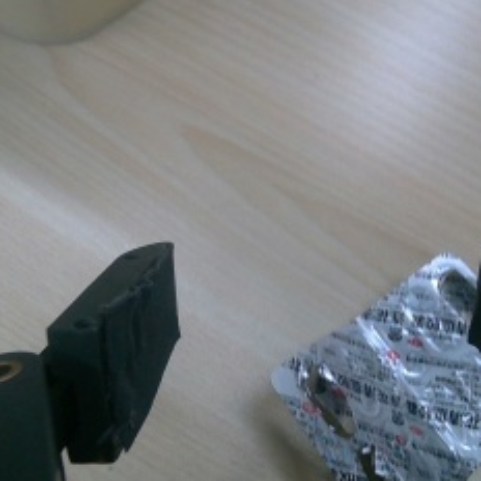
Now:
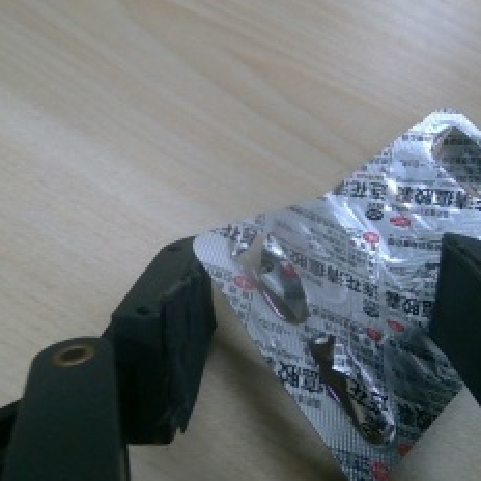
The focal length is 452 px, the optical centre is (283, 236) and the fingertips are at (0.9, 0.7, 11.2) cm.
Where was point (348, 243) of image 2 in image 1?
[376, 361]
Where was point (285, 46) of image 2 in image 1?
[320, 181]
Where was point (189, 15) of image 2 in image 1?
[242, 152]
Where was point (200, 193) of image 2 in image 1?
[259, 312]
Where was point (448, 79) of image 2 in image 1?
[450, 213]
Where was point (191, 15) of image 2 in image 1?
[244, 152]
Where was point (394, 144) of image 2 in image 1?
[409, 280]
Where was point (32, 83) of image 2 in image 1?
[120, 213]
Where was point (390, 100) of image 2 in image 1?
[404, 230]
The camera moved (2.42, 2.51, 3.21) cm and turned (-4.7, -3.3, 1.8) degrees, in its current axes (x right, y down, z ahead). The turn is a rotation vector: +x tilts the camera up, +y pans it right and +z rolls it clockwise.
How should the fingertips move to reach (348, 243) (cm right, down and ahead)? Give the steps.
In image 1: (376, 361)
Lens distortion: small
With the camera's turn undone = (376, 361) rotated by (4.7, 3.3, -1.8) degrees = (405, 320)
Disparity in y = 320 - 243 = 77 px
Pixels from centre = 320 - 236 = 84 px
Depth = (focal length * move down - pixels from centre * move ahead) / disparity = (452 * 2.51 - 84 * 3.21) / 77 = (1134.52 - 269.64) / 77 = 864.88 / 77 = 11.2 cm
Right of the camera = (x - centre x) * depth / focal length = (348 - 283) * 11.2 / 452 = 1.6 cm
Down from the camera = (y - centre y) * depth / focal length = (243 - 236) * 11.2 / 452 = 0.2 cm
From the fingertips = (right, down, depth) - fingertips = (1.6, 0.2, 11.2) - (0.9, 0.7, 11.2) = (0.7, -0.5, 0.0) cm
Between the fingers? yes
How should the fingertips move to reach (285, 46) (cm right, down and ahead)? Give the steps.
In image 1: (320, 181)
Lens distortion: small
With the camera's turn undone = (320, 181) rotated by (4.7, 3.3, -1.8) degrees = (345, 141)
Disparity in y = 141 - 46 = 95 px
Pixels from centre = 141 - 236 = -95 px
Depth = (focal length * move down - pixels from centre * move ahead) / disparity = (452 * 2.51 - (-95) * 3.21) / 95 = (1134.52 - (-304.95)) / 95 = 1439.47 / 95 = 15.2 cm
Right of the camera = (x - centre x) * depth / focal length = (285 - 283) * 15.2 / 452 = 0.1 cm
Down from the camera = (y - centre y) * depth / focal length = (46 - 236) * 15.2 / 452 = -6.4 cm
From the fingertips = (right, down, depth) - fingertips = (0.1, -6.4, 15.2) - (0.9, 0.7, 11.2) = (-0.8, -7.1, 4.0) cm
Between the fingers? no
